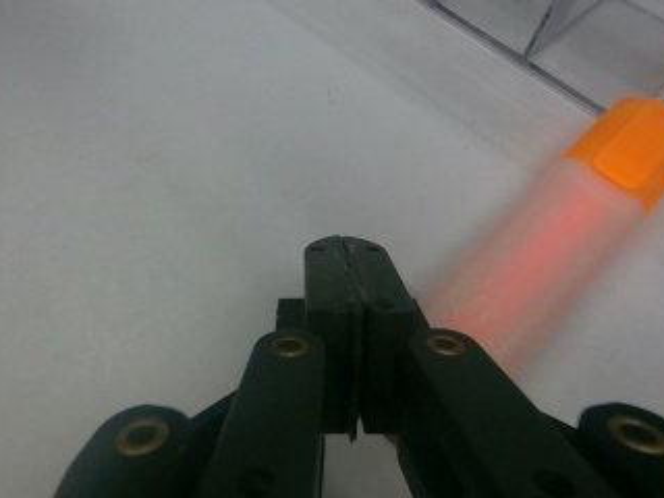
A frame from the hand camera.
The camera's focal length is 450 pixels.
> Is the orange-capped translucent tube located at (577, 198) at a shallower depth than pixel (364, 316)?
No
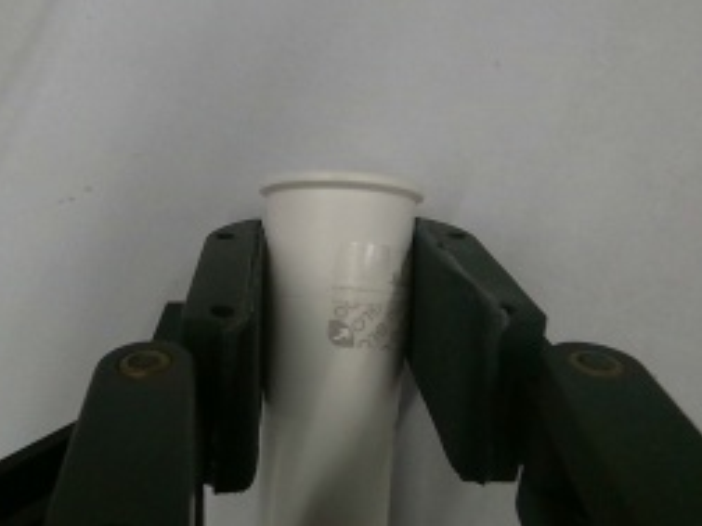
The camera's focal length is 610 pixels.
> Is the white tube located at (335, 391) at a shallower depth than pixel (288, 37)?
Yes
